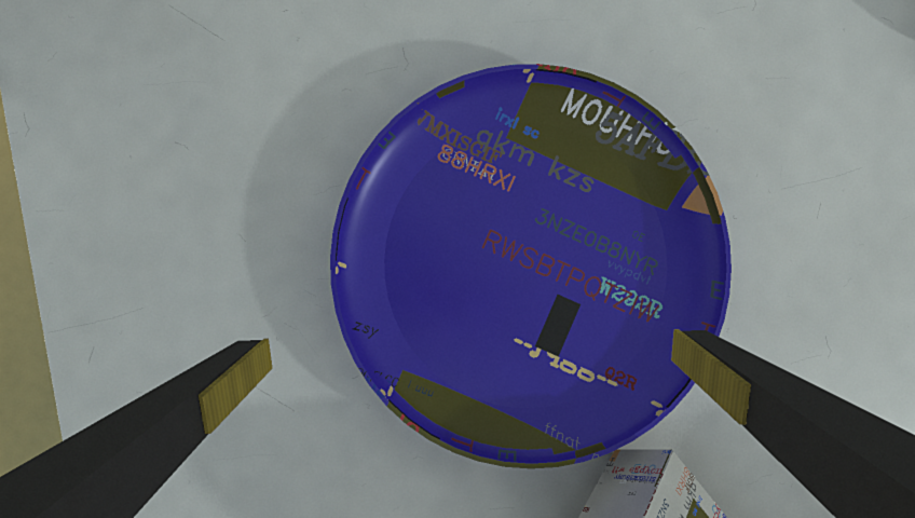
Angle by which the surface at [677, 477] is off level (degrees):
32 deg
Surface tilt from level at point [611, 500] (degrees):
90 deg
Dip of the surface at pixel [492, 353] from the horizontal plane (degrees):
0 deg
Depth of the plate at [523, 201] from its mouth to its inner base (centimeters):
1.7 cm
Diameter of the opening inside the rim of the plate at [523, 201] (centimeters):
19.5 cm
